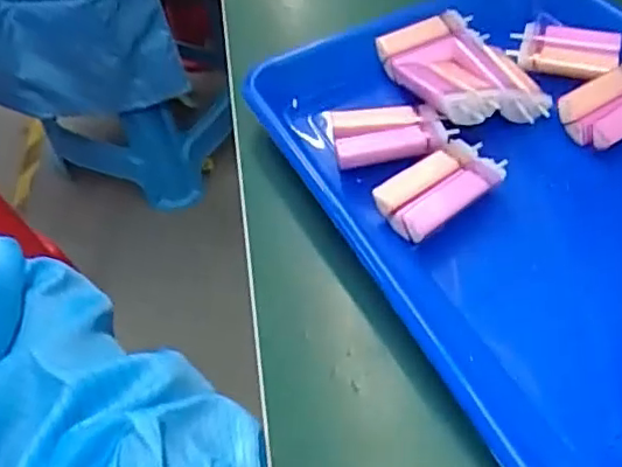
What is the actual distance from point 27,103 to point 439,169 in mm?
1209

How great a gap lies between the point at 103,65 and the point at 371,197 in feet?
3.432

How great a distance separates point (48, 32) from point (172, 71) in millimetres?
212

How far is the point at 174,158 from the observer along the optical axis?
1.516m

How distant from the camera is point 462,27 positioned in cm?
46.1

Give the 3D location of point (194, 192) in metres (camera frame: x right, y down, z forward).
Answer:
(-0.256, -0.095, 1.605)

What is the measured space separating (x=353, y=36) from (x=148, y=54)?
0.915 m

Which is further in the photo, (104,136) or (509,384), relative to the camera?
(104,136)

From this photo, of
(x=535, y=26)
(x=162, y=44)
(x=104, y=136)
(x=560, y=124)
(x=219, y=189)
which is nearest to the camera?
(x=560, y=124)

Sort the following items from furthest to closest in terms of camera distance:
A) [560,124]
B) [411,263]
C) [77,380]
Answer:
[560,124]
[411,263]
[77,380]

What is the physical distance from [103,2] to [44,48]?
16.0cm

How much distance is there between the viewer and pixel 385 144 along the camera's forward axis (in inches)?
15.24

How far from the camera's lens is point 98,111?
1.378 metres

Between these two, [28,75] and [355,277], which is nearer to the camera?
[355,277]

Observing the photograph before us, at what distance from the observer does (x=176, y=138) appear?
1.472m

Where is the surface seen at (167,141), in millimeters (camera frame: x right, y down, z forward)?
(-290, -191, 1479)

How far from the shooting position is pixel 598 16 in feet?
1.557

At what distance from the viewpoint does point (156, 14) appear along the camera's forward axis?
1.224m

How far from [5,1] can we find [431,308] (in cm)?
115.4

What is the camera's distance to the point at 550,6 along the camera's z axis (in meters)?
0.474

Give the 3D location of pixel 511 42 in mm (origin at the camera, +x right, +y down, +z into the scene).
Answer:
(134, -127, 438)

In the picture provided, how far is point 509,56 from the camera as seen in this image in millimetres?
431
